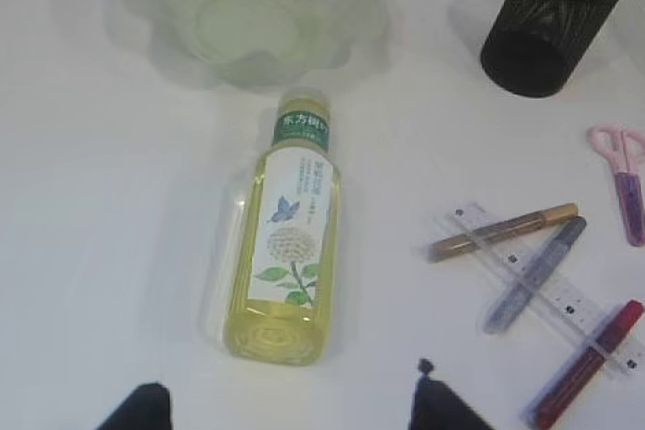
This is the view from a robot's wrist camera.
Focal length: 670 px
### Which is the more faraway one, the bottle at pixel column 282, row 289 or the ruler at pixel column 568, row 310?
The ruler is more distant.

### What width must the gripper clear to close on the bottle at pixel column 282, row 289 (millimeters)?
roughly 57mm

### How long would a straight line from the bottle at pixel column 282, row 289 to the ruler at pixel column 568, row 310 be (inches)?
Roughly 8.3in.

